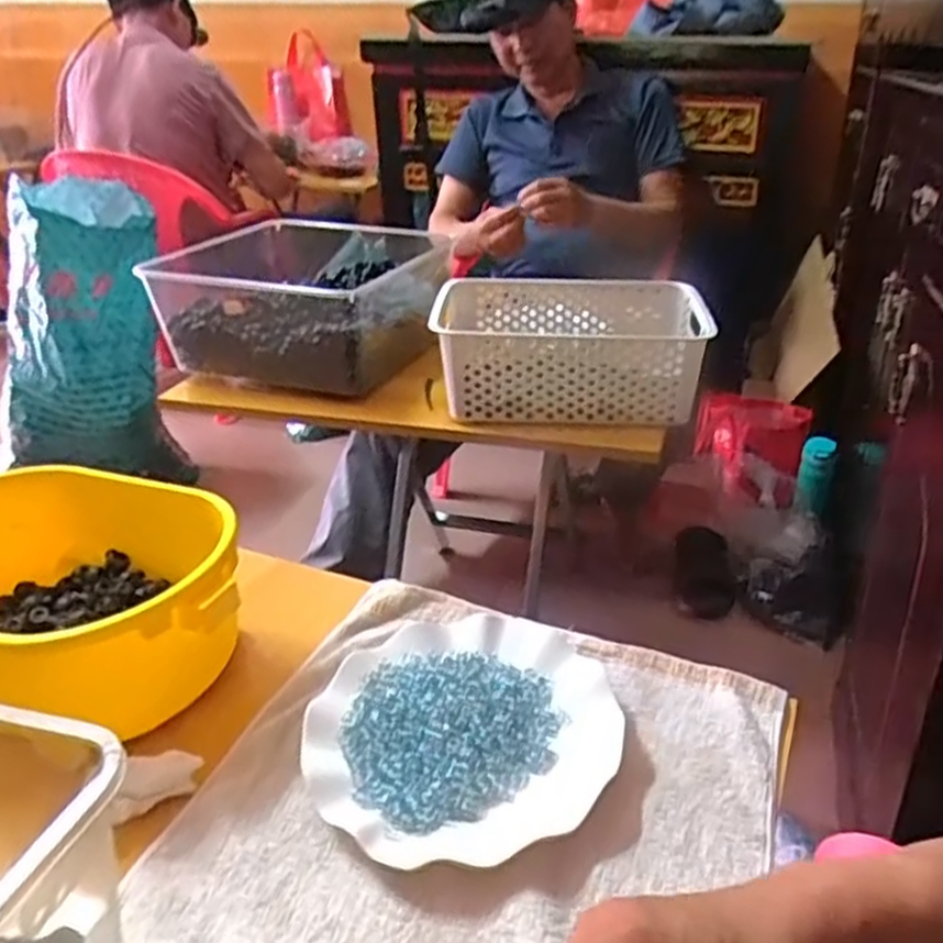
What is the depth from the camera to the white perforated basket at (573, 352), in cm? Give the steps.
Opposite edges: (429, 327), (717, 332)
Actual size parallel to the image plane ≈ 34.2 cm
Size in pixels = √((717 - 429)² + (332 - 327)²) = 288 px
Focal length ≈ 820 px
Depth = focal length · actual size / size in pixels = 820 · 34.2 / 288 = 97.4 cm
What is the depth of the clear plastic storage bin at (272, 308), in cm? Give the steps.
Opposite edges: (135, 269), (435, 302)
Actual size parallel to the image plane ≈ 39.6 cm
Size in pixels = √((435 - 135)² + (302 - 269)²) = 302 px
Depth = focal length · actual size / size in pixels = 820 · 39.6 / 302 = 107.5 cm
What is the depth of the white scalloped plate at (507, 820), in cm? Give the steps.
Opposite edges: (301, 741), (625, 741)
Actual size parallel to the image plane ≈ 19.7 cm
Size in pixels = 625 - 301 = 324 px
Depth = focal length · actual size / size in pixels = 820 · 19.7 / 324 = 49.9 cm
